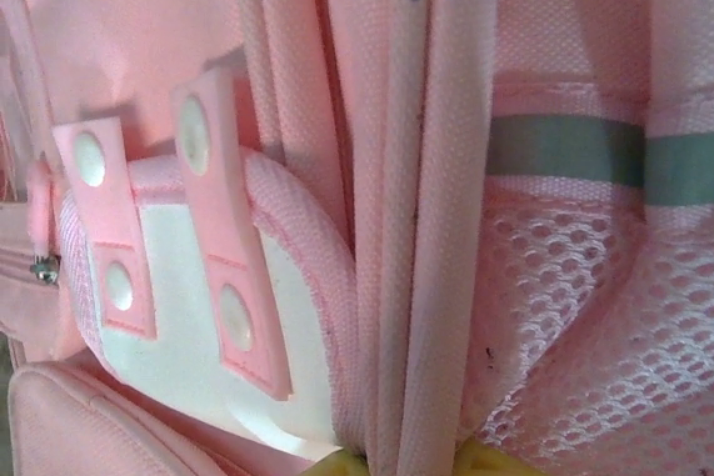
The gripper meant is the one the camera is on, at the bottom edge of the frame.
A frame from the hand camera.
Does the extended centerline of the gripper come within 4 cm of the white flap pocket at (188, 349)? no
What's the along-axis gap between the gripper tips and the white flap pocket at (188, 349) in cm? 2.8 cm
